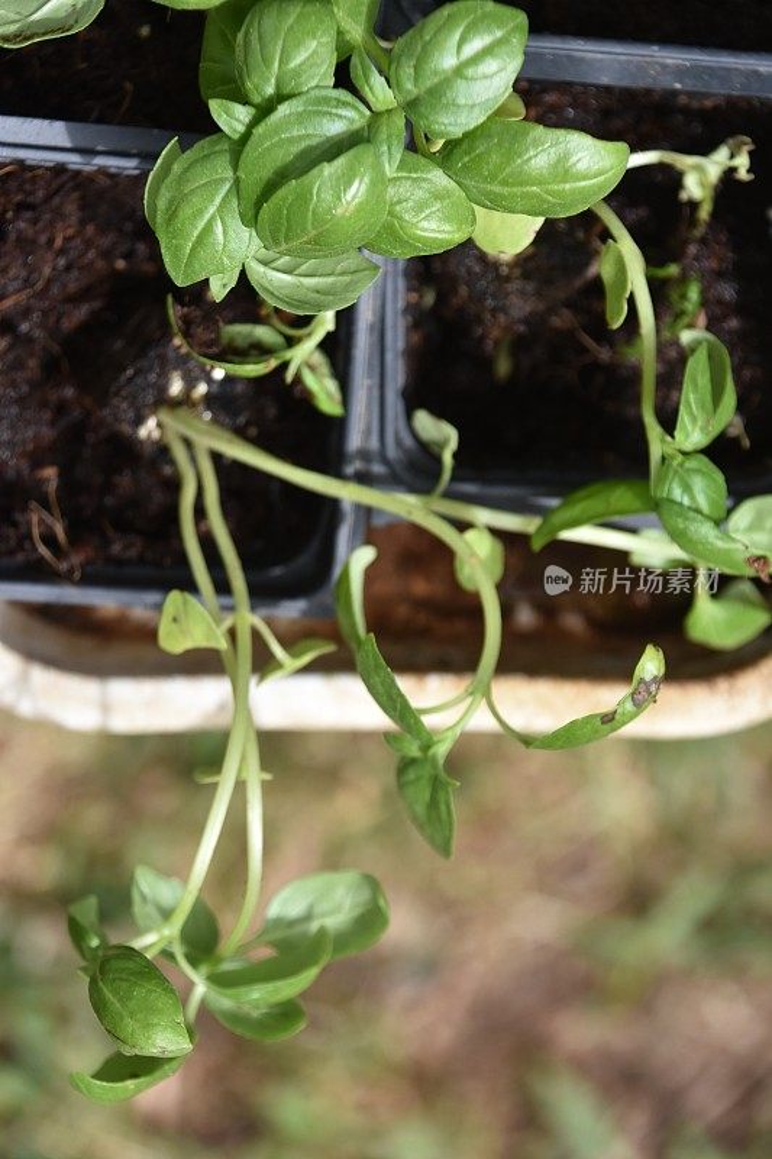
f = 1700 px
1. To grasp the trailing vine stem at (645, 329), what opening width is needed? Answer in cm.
0.3 centimeters
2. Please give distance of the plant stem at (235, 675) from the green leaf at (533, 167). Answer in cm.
11.6 centimeters
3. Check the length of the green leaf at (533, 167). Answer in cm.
2.8 centimeters
